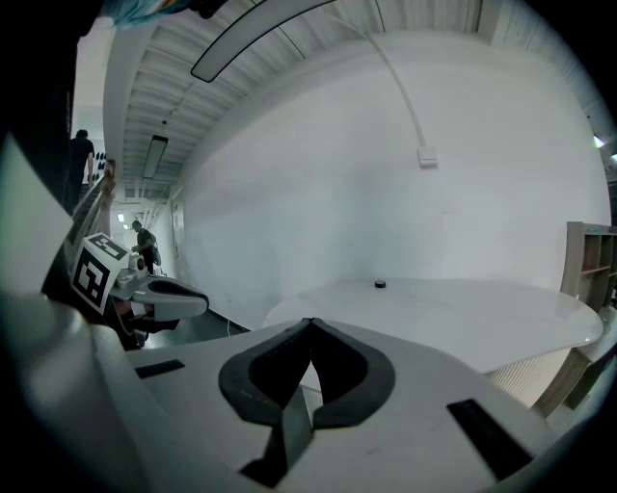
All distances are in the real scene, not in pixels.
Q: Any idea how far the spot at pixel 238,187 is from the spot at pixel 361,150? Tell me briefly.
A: 1.031 m or so.
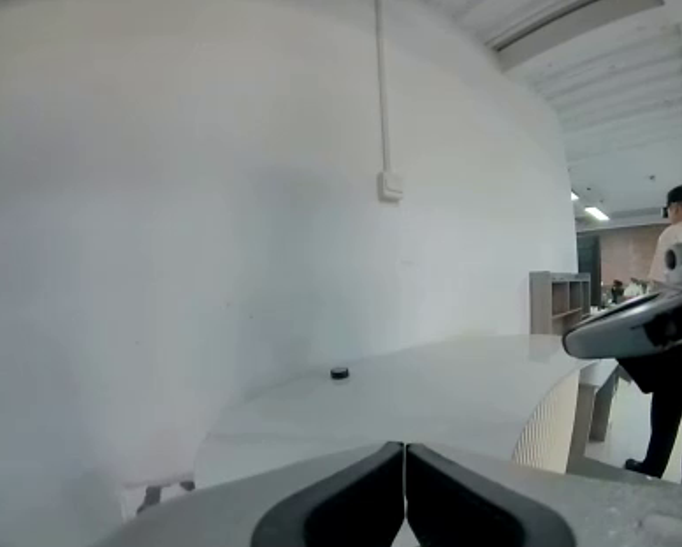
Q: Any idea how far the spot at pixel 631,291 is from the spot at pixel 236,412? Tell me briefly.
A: 4.612 m or so.
